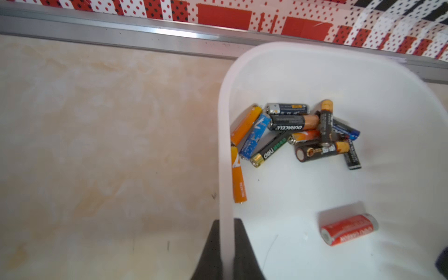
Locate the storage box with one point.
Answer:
(223, 121)

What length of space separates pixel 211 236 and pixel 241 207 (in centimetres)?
5.6

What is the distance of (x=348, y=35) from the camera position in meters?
0.233

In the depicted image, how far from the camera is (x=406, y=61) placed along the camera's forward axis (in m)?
0.249

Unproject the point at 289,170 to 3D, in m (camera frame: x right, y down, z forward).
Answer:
(0.060, 0.028, 0.146)

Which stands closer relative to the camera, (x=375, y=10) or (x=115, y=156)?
(x=115, y=156)

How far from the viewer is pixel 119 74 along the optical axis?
0.494ft

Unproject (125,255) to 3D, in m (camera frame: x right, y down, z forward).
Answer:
(-0.073, 0.081, 0.114)

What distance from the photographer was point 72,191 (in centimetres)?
11.9

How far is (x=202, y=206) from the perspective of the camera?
5.16 inches

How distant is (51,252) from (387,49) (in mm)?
454

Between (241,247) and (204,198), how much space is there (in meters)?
0.069

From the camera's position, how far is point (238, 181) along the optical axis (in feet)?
0.416

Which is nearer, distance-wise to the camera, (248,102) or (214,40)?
(248,102)

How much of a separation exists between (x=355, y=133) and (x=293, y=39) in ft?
0.494

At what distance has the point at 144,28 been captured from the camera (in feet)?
0.599

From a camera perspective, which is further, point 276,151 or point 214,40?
point 214,40

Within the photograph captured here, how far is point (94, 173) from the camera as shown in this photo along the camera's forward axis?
0.125 meters
